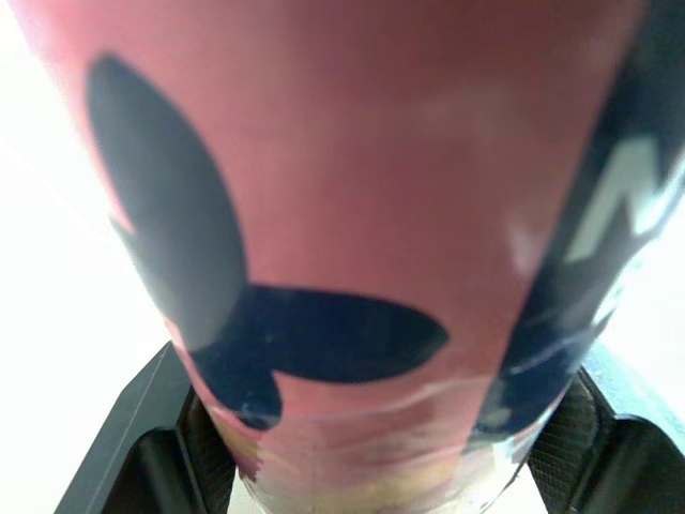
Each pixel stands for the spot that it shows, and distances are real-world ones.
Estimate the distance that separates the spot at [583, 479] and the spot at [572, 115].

5.7 cm

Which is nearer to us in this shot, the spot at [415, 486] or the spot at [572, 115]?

The spot at [572, 115]

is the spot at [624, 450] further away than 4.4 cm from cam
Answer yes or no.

Yes

